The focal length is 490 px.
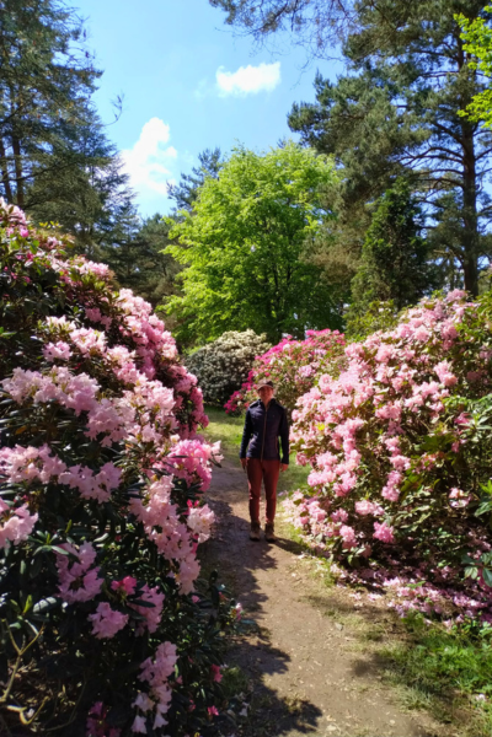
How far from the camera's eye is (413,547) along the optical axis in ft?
13.8

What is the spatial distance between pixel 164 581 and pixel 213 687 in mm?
566

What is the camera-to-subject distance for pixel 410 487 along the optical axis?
3584 millimetres

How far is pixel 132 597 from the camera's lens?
5.90 feet

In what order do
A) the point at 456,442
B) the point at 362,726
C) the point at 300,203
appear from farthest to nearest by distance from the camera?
1. the point at 300,203
2. the point at 456,442
3. the point at 362,726

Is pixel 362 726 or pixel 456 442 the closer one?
pixel 362 726

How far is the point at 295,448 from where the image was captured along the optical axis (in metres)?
5.23

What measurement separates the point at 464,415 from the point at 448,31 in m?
11.5

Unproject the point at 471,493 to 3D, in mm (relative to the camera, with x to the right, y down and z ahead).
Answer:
(1629, 901, 3566)

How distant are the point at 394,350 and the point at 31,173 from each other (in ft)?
38.7

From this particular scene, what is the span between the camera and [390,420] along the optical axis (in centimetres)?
419

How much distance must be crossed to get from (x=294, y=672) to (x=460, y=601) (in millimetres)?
1376

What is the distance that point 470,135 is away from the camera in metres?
14.0

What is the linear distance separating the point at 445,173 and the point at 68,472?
16.4 m

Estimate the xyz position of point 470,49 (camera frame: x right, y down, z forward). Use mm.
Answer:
(5049, -7180, 11117)

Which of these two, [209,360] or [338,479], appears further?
[209,360]

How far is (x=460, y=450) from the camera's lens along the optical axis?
341cm

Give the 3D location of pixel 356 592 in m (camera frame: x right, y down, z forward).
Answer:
(0.87, 1.78, 3.92)

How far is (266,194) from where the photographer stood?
18531 millimetres

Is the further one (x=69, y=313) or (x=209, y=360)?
(x=209, y=360)

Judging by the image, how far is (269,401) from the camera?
514 centimetres

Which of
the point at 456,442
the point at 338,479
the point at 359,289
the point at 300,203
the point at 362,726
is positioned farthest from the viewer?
the point at 300,203

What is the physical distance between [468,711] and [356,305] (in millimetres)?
11998
